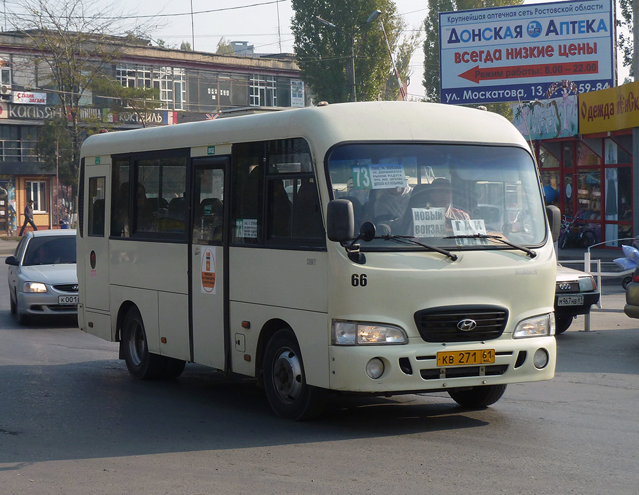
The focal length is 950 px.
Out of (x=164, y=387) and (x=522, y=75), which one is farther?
(x=522, y=75)

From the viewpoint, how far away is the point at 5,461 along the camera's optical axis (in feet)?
21.2

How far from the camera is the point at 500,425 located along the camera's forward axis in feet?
24.3

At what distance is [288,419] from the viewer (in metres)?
7.64

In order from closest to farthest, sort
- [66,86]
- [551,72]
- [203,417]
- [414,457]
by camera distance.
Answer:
[414,457] < [203,417] < [551,72] < [66,86]

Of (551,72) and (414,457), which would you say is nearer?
(414,457)

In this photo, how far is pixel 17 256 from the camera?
54.5 ft

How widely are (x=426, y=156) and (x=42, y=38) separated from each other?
40.7 metres

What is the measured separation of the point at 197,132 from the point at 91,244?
2.80 meters

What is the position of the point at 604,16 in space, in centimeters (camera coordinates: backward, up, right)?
(-3108, 759, 937)

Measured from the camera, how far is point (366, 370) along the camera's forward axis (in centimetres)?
680

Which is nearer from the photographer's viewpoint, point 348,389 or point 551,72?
point 348,389

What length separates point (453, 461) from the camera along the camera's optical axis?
621 cm

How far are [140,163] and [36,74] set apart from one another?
44.0m

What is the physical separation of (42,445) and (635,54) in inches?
770

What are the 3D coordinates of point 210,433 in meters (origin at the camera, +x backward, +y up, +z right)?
(-7.29, -1.43, -0.84)

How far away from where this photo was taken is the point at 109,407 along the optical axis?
8.48 m

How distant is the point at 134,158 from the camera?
33.2 ft

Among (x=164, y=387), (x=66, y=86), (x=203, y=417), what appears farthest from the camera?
(x=66, y=86)

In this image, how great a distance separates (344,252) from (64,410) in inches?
124

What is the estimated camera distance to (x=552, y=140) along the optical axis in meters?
32.4

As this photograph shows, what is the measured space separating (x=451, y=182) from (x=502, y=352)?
4.45 ft

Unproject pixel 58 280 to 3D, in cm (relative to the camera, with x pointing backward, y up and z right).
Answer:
(-1539, -53, -424)
